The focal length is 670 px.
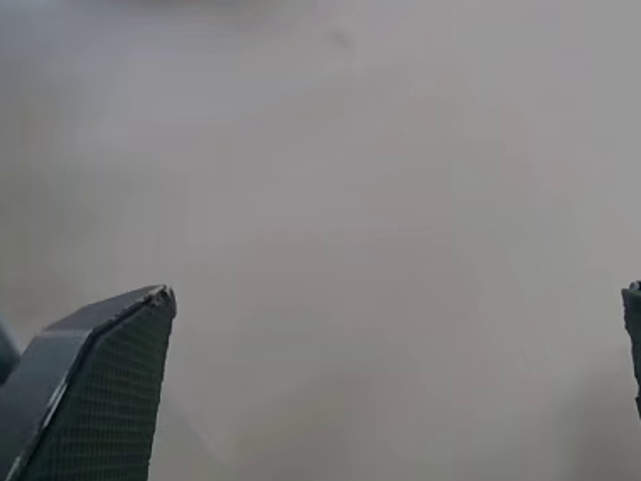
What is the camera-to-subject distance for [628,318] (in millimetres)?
98

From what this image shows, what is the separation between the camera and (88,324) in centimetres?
7.9

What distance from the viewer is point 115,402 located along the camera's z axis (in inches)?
3.06

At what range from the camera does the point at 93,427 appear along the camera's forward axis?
72mm
